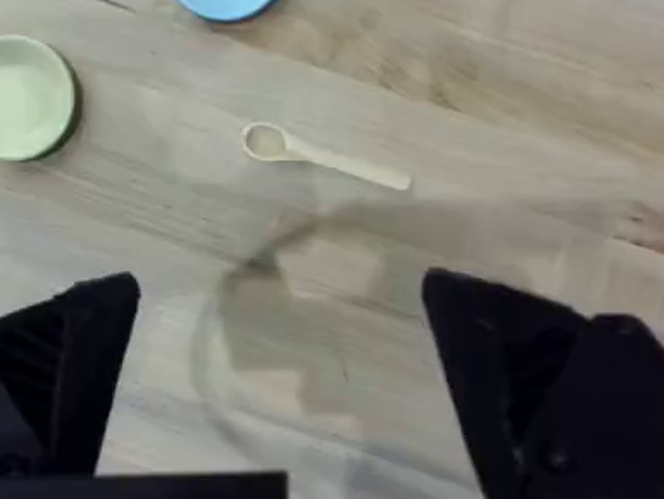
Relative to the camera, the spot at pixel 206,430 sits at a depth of 40.7cm.
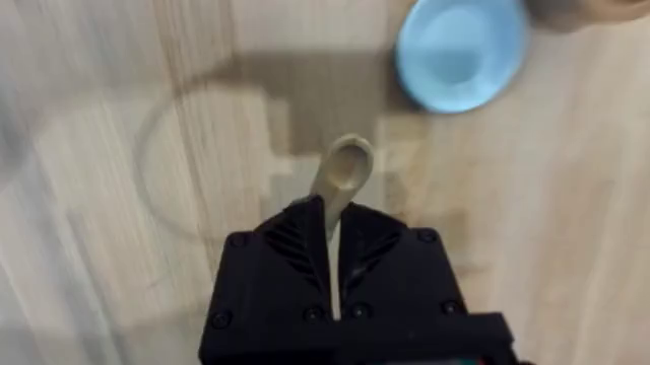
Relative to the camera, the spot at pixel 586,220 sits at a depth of 30.5cm.
